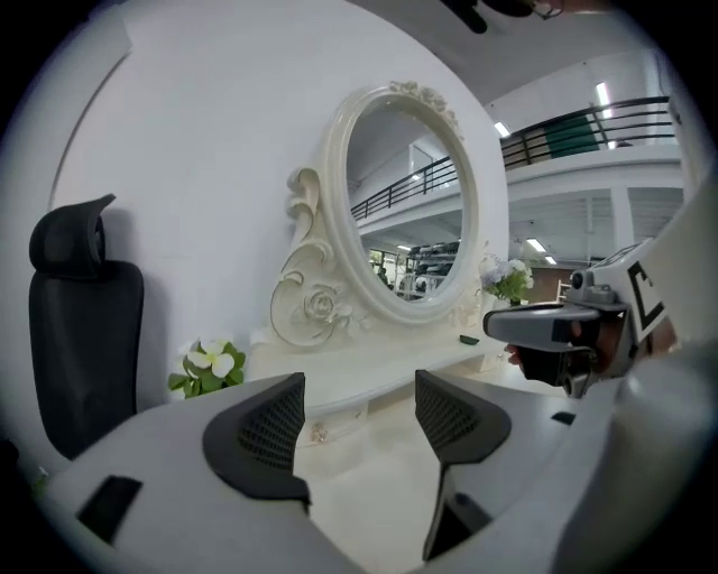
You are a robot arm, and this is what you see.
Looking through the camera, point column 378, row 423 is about 249 millimeters away.
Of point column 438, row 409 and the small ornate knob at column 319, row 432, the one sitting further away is the small ornate knob at column 319, row 432.
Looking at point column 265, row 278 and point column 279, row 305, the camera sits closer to point column 279, row 305.
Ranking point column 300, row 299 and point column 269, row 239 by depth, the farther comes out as point column 269, row 239.
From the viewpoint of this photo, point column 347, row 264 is 297 millimeters away.
